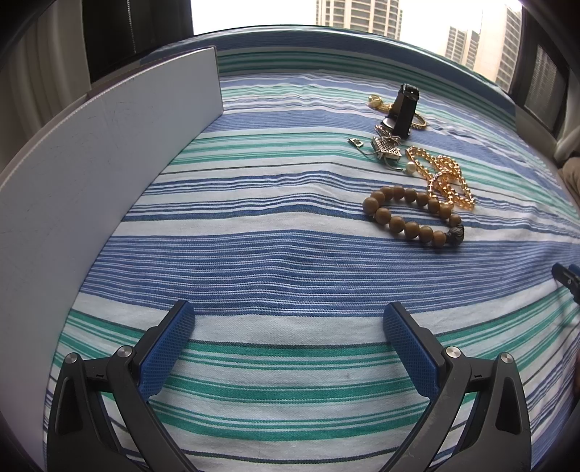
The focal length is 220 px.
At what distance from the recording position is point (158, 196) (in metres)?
0.163

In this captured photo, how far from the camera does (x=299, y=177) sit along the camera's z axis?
6.74 inches

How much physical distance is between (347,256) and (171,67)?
0.222 meters

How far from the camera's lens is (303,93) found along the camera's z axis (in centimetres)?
30.5

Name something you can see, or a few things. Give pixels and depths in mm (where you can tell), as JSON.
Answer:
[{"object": "brown wooden bead bracelet", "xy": [410, 218]}, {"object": "blue-green striped cloth", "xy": [276, 261], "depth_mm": 127}]

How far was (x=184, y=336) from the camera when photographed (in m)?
0.093

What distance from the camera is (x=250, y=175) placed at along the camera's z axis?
0.173 m

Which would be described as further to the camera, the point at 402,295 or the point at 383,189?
the point at 383,189

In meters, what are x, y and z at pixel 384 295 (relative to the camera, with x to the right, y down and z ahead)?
(0.054, 0.029, 0.115)

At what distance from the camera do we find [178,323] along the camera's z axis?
8.9 cm

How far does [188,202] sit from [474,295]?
0.218 m

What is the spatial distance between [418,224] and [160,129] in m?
0.227

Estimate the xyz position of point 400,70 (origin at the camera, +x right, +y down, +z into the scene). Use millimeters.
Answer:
(287, -438, 394)

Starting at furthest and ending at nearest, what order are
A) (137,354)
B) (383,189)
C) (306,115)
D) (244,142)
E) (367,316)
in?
1. (306,115)
2. (244,142)
3. (383,189)
4. (367,316)
5. (137,354)

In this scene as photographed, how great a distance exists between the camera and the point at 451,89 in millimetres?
395

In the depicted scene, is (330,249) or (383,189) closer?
(330,249)

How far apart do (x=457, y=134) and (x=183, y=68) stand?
1.313 ft

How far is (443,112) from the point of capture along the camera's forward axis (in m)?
0.326
